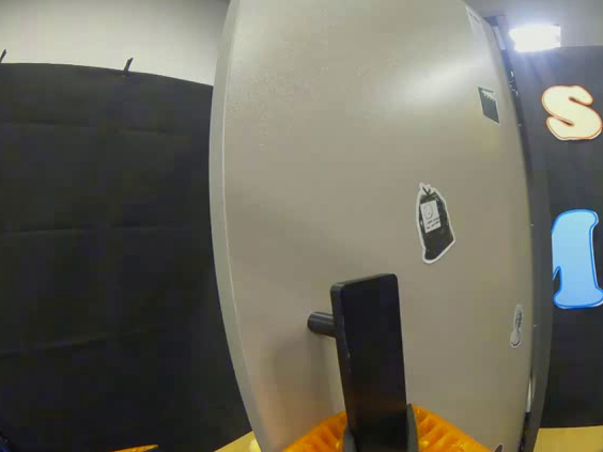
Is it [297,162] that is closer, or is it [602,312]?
[297,162]

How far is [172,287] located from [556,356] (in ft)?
3.709

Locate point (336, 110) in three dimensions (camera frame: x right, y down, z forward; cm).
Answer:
(1.5, -6.5, 16.2)

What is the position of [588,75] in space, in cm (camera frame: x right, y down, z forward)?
(69.8, -48.4, 57.2)

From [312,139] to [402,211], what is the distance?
68 millimetres

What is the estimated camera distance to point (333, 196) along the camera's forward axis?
15.5 centimetres

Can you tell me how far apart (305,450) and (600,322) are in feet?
2.395

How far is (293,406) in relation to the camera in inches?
4.75

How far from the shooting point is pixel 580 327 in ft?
1.665

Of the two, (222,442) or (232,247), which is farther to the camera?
(222,442)

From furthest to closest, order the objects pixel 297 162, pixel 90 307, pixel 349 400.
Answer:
1. pixel 90 307
2. pixel 297 162
3. pixel 349 400

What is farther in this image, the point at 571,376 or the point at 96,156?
the point at 96,156

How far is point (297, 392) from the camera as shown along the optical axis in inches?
4.88

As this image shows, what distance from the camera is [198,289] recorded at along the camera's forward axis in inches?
44.67

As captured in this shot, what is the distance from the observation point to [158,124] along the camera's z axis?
3.670 feet

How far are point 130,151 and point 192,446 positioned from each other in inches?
48.19

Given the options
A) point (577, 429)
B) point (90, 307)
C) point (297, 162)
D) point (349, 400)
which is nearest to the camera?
point (349, 400)

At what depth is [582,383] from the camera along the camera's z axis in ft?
1.545

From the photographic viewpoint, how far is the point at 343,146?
162mm

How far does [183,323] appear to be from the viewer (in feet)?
3.579

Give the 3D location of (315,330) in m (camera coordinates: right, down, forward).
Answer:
(0.005, 0.048, 0.133)

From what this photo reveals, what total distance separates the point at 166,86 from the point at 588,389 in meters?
1.655

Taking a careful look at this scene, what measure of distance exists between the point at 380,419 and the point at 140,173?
1.172 m
